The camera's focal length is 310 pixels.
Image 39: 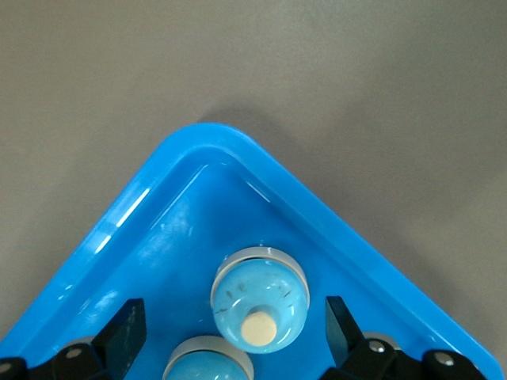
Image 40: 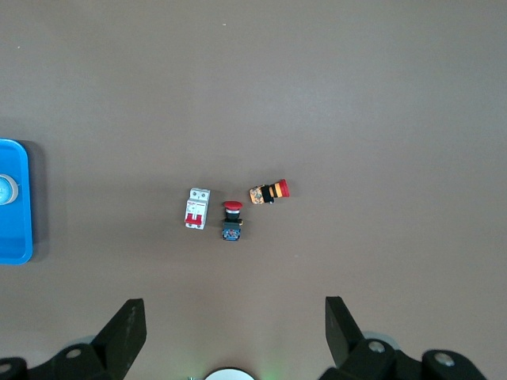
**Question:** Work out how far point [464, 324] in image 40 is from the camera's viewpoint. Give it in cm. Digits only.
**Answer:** 69.6

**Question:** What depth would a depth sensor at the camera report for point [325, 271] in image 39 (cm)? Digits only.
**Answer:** 20.5

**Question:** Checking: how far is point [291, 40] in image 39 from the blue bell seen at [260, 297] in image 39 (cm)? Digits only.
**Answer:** 14.7

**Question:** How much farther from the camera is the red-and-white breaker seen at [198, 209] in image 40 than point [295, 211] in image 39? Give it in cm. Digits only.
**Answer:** 42.0

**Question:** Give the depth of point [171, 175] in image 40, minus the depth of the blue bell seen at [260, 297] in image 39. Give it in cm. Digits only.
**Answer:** 46.8

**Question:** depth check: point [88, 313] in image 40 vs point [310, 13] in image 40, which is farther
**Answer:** point [88, 313] in image 40

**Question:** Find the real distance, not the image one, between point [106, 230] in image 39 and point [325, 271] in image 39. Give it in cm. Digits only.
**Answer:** 13.9

